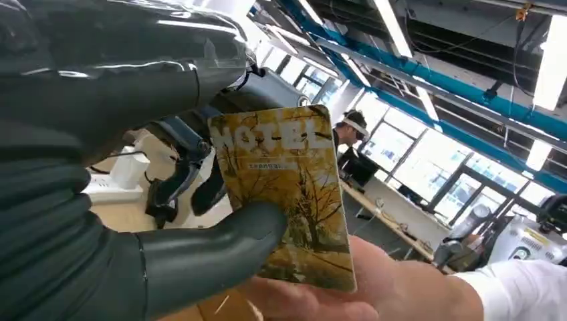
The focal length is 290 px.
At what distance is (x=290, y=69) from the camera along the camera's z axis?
456.1 centimetres

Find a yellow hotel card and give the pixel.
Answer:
[287, 194]
